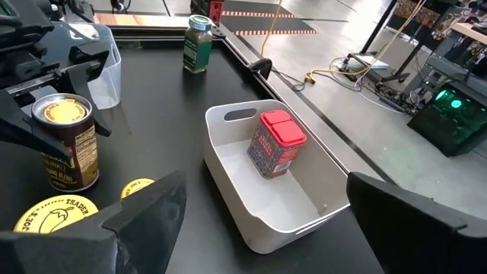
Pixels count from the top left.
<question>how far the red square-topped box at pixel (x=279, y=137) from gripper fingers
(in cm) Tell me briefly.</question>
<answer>23.3 cm away.</answer>
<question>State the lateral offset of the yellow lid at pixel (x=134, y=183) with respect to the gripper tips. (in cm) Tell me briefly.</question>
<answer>Close to 15.7 cm to the left.</answer>
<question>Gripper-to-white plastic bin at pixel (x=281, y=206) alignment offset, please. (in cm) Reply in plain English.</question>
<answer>3.9 cm to the right and 16.3 cm down, then it's aligned.</answer>
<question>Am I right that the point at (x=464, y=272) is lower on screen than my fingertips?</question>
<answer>Yes.</answer>
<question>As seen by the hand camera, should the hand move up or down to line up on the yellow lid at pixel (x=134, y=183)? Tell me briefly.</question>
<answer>Should be down.</answer>
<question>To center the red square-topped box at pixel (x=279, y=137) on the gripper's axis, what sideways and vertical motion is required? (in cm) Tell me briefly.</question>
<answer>Go 3.3 cm to the right and 6.1 cm down.</answer>
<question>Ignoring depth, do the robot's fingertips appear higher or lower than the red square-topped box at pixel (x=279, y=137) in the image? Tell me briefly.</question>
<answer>The robot's fingertips are lower in the image.</answer>
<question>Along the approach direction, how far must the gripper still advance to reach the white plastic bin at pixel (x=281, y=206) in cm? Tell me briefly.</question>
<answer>I'd say 20.7 cm.</answer>
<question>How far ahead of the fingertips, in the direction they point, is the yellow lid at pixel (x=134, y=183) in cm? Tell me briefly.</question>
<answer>It's 18.0 cm.</answer>
